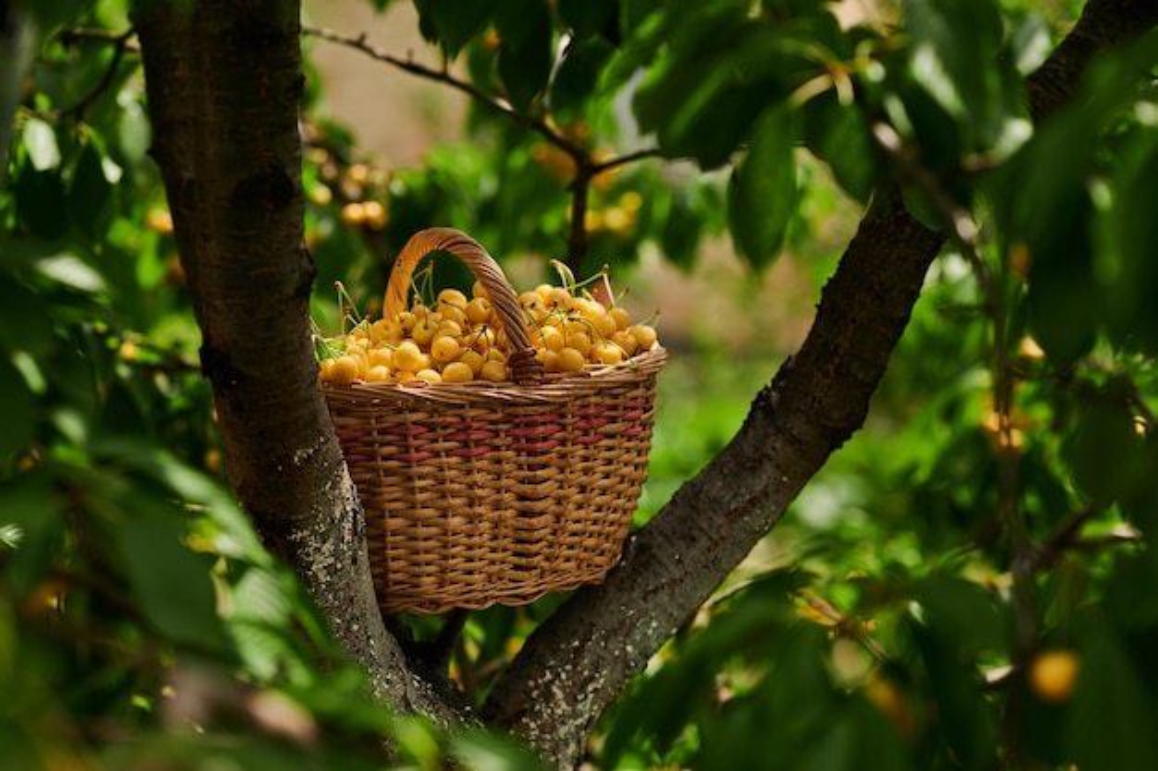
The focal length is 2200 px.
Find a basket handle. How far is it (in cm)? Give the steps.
Pixel: (485, 278)
Endpoints: (407, 241), (541, 363)
Apparent size = √((541 − 407)² + (363 − 241)²) = 181 px
True size ≈ 13.9 cm
Depth = focal length × true size / apparent size = 2200 × 13.9 / 181 = 169.0 cm
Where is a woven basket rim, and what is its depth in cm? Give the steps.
Pixel: (513, 391)
Endpoints: (332, 394), (657, 372)
Apparent size = √((657 − 332)² + (394 − 372)²) = 326 px
True size ≈ 25.1 cm
Depth = focal length × true size / apparent size = 2200 × 25.1 / 326 = 169.4 cm
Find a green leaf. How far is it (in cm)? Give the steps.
Pixel: (764, 189)
Endpoints: (753, 265), (777, 108)
Apparent size = √((777 − 753)² + (265 − 108)²) = 159 px
True size ≈ 8.8 cm
Depth = focal length × true size / apparent size = 2200 × 8.8 / 159 = 121.8 cm
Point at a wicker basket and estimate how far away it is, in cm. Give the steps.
Pixel: (494, 465)
Endpoints: (431, 612), (517, 298)
Apparent size = √((517 − 431)² + (612 − 298)²) = 326 px
True size ≈ 25.3 cm
Depth = focal length × true size / apparent size = 2200 × 25.3 / 326 = 170.7 cm
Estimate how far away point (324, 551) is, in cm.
155.4
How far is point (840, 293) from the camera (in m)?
1.71
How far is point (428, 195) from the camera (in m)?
2.46
